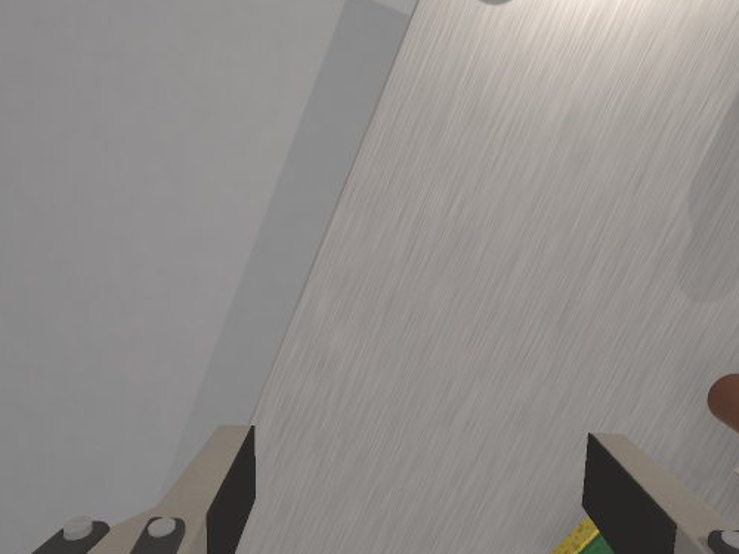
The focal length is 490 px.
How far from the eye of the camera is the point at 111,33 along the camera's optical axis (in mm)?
1214

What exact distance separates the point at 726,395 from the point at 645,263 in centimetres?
9.2

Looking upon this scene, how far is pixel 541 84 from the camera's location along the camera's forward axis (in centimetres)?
29.2

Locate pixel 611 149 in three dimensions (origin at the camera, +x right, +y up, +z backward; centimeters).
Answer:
(14.6, 7.7, -29.6)

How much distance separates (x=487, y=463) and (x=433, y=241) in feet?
0.503

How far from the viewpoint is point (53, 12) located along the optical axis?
3.984ft

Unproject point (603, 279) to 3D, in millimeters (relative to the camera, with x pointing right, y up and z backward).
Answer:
(147, -1, -309)

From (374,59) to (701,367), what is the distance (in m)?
1.072

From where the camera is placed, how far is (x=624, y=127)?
29.4cm

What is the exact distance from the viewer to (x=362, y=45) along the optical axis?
46.61 inches

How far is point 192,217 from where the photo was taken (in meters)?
1.278

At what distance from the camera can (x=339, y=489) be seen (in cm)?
34.3

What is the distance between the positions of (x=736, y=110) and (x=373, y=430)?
0.977 ft

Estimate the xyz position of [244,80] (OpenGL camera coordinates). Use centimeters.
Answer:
(-31.1, 49.1, -121.4)

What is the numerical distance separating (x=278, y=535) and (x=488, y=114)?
317 millimetres

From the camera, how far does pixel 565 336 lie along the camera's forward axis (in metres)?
0.316

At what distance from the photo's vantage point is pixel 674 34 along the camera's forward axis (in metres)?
0.284
